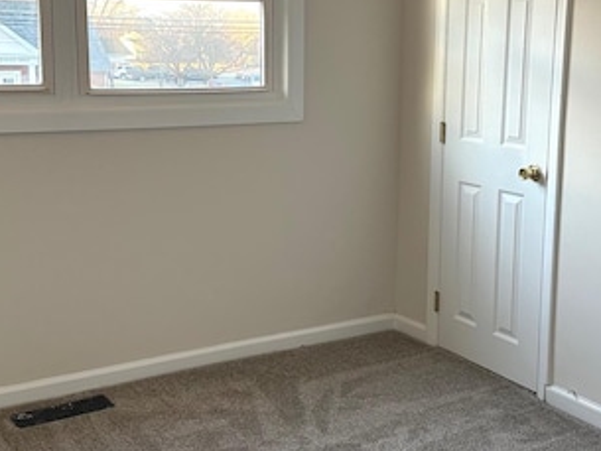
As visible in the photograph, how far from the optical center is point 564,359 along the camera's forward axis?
3.28m

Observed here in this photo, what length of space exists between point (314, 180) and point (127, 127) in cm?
93

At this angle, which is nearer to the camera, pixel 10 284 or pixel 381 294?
pixel 10 284

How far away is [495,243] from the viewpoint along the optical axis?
3.55 metres

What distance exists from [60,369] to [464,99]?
2048mm

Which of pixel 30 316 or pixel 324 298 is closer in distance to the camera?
pixel 30 316

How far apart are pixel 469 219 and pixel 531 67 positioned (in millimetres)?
762

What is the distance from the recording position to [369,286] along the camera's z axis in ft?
13.6

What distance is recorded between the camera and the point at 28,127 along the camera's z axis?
3.18 m

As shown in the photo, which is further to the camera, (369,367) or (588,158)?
(369,367)

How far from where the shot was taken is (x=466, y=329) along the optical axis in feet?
12.5

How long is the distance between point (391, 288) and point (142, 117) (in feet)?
5.17

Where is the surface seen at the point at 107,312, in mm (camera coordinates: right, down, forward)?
(-796, 355, 3498)

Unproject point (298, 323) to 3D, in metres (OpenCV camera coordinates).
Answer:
(-0.01, 0.46, 3.97)

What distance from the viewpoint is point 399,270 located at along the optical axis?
13.7ft

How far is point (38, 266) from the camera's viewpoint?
332 centimetres

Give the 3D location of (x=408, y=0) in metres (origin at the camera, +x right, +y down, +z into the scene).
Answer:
(0.52, -1.07, 3.88)

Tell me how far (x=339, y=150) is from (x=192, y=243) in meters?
0.83

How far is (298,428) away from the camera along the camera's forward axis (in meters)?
3.15

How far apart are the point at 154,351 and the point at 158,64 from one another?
123cm

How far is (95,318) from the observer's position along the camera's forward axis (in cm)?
348
